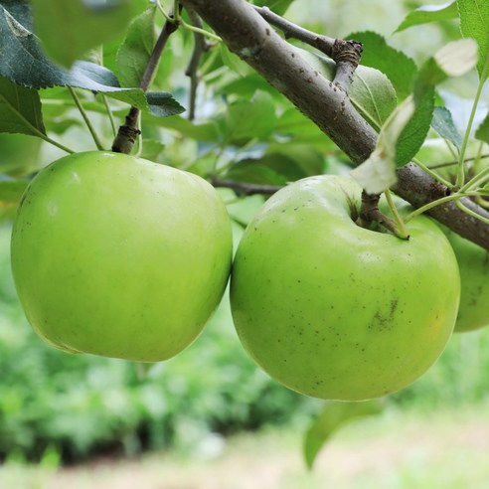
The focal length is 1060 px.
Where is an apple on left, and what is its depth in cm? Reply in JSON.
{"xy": [119, 254], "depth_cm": 36.2}
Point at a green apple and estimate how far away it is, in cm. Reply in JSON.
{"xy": [340, 293], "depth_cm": 37.1}
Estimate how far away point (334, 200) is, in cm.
39.6
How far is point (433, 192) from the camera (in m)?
0.39
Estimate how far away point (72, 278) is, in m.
0.36
